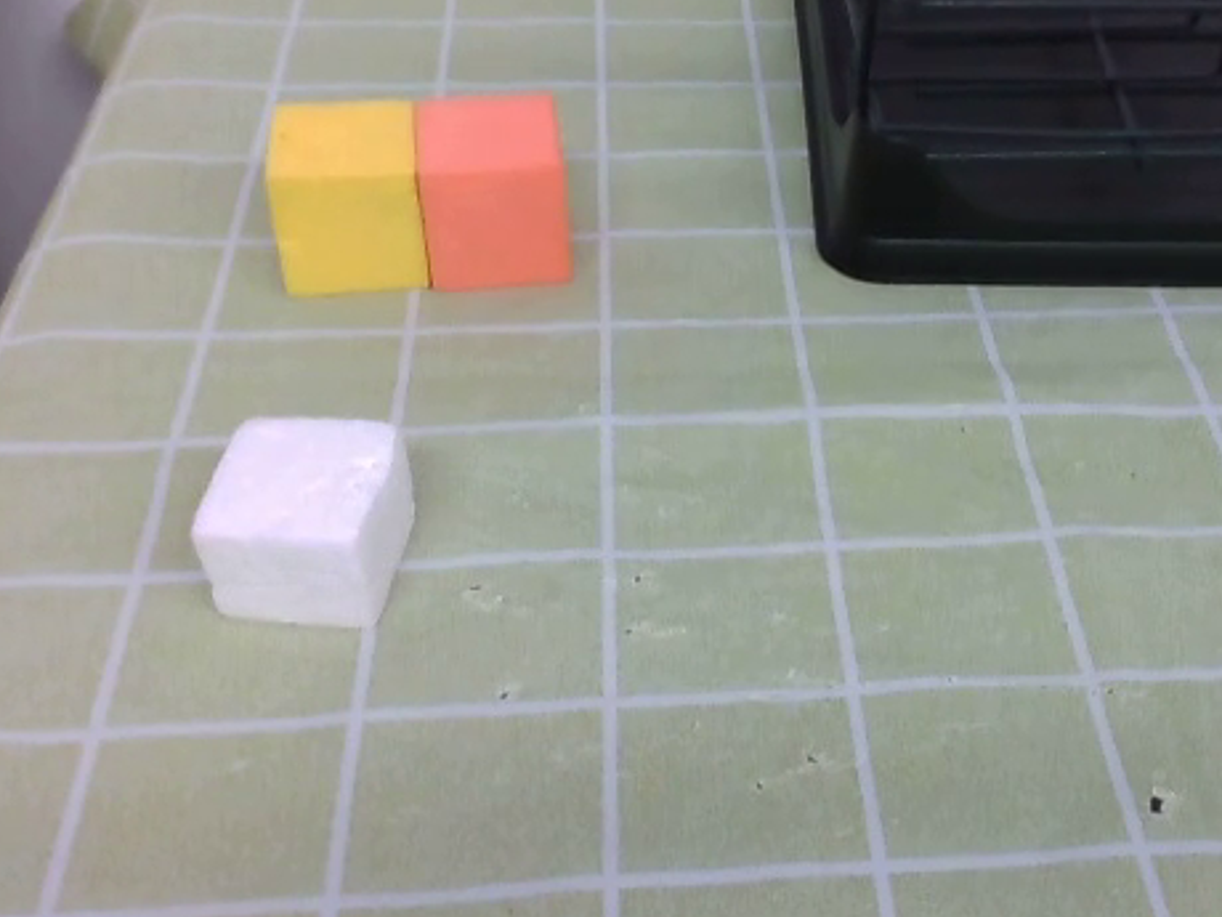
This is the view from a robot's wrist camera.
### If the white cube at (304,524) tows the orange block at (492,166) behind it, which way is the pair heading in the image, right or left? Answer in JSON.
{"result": "left"}

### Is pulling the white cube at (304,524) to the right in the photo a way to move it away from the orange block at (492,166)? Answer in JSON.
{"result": "no"}

